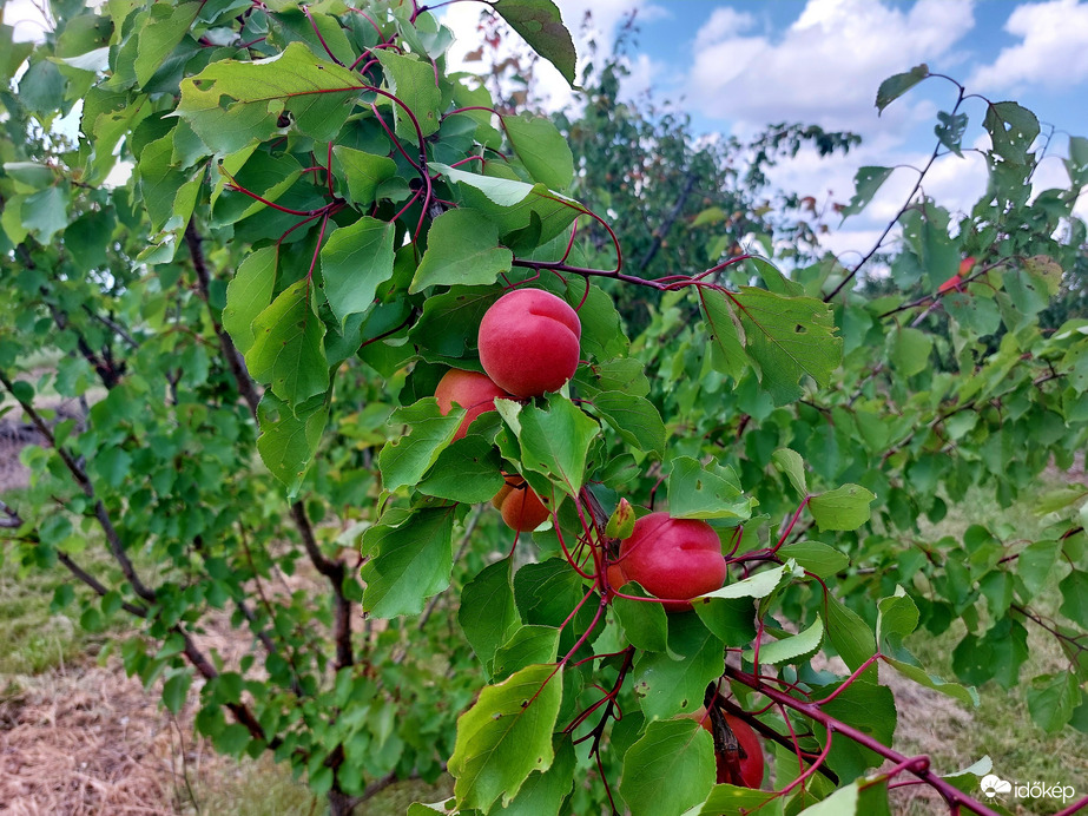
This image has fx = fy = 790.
The 3D distance between the ripe red apricot located at (671, 559) and the green leaf located at (266, 97) comes to 26 centimeters.
The ripe red apricot located at (671, 559) lies at roughly 33 centimeters from the camera.
The green leaf located at (266, 97) has a depth from the camera of 34 centimeters.
Relative to the camera, the spot at pixel (481, 251) sits at a depth of 35 centimeters.
The spot at pixel (505, 236) has a depth from the camera of 37 centimeters.
The image puts the spot at pixel (436, 263) at a depth of 34 centimeters.
The spot at pixel (687, 563) sits 33 centimeters from the camera.
